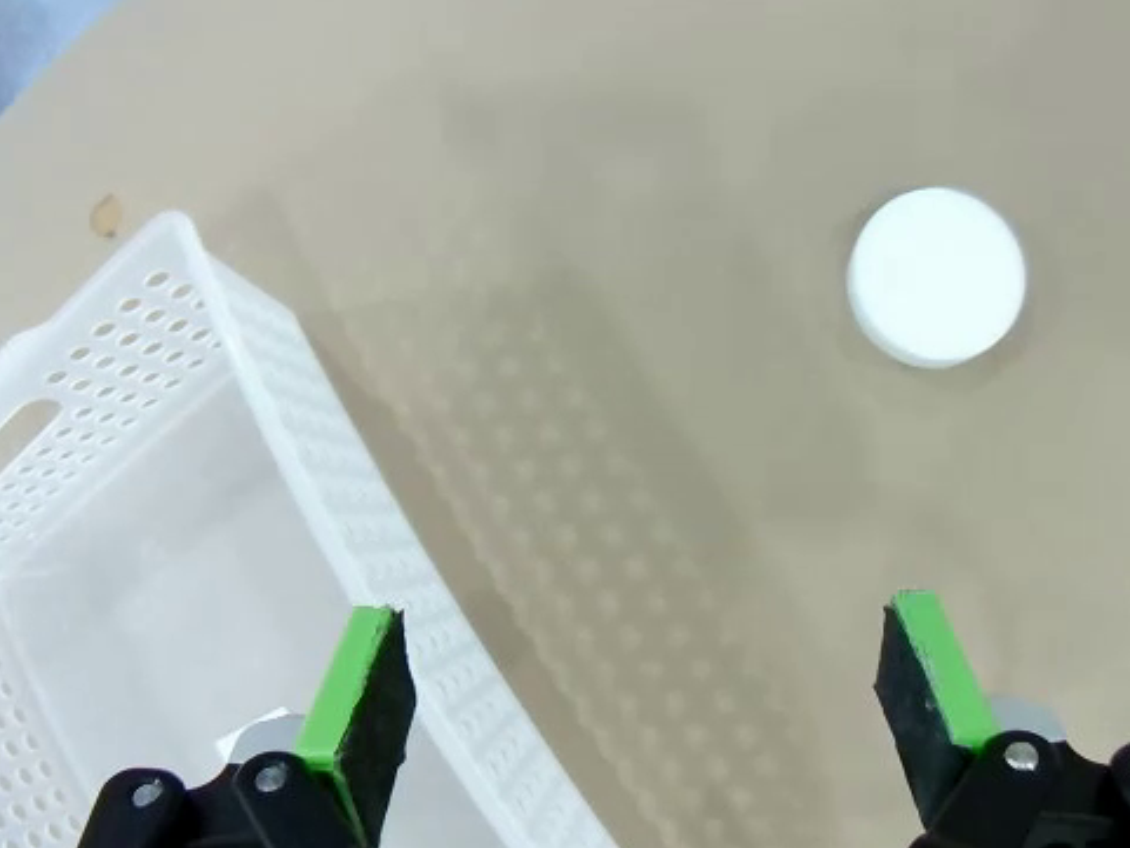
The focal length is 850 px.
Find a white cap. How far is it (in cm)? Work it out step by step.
Pixel: (938, 261)
Edge pixels: (873, 216), (997, 341)
Apparent size = sqrt((997 - 873)^2 + (341 - 216)^2) = 176 px
Actual size: about 5.2 cm
Distance = focal length * actual size / apparent size = 850 * 5.2 / 176 = 25.1 cm
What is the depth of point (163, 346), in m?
0.235
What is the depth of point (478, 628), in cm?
25.3
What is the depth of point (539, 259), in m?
0.265
